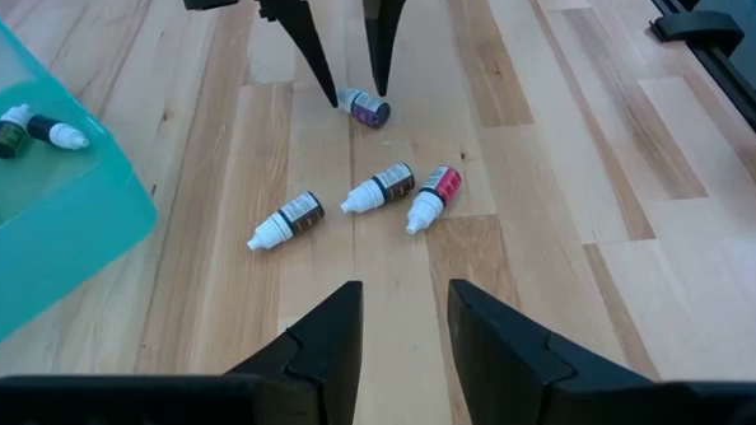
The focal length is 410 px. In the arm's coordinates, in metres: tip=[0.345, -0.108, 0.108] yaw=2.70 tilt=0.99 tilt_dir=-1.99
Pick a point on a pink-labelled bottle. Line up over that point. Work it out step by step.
Pink-labelled bottle: at (437, 192)
Spot straight below the gripper: (401, 405)
Gap right in the image ≈ 0.026 m
Gap up in the image ≈ 0.113 m
Image right, in the arm's axes = (cos(yaw), sin(yaw)) = (cos(2.70), sin(2.70)) = (-0.904, 0.427)
Image up, in the arm's axes = (-sin(yaw), cos(yaw)) = (-0.427, -0.904)
Move = gap right × image right + gap up × image up = 0.026 × (-0.904, 0.427) + 0.113 × (-0.427, -0.904) = (-0.072, -0.091) m
Target = tip + move = (0.345, -0.108) + (-0.072, -0.091) = (0.273, -0.199) m
Distance to move = √((-0.072)² + (-0.091)²) = 0.116 m
Lined up before moving (within 0.02 m)? 0.116 ≥ 0.02, so no
